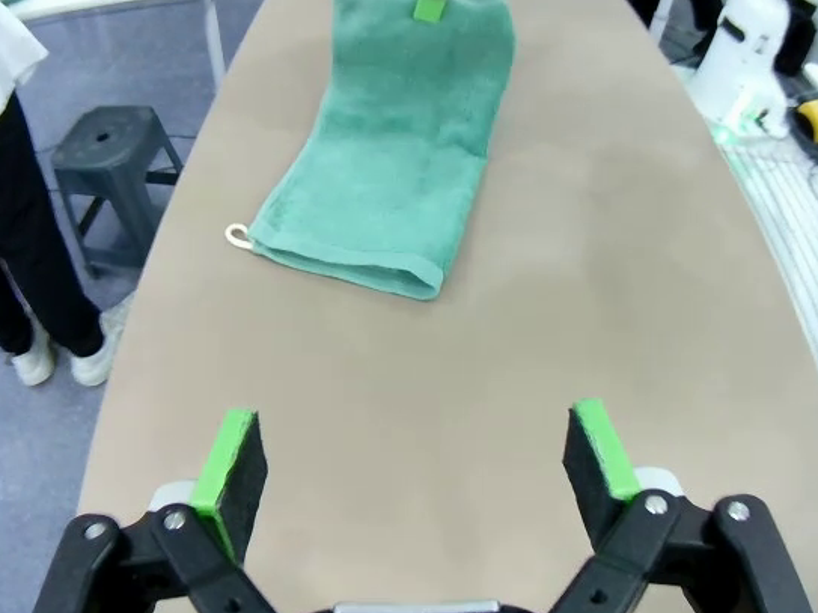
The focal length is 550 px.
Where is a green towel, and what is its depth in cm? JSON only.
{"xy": [371, 207], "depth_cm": 48.2}
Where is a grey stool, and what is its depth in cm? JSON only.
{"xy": [103, 160], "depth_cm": 119.0}
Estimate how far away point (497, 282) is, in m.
0.440
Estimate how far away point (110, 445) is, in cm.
33.1
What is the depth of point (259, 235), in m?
0.451
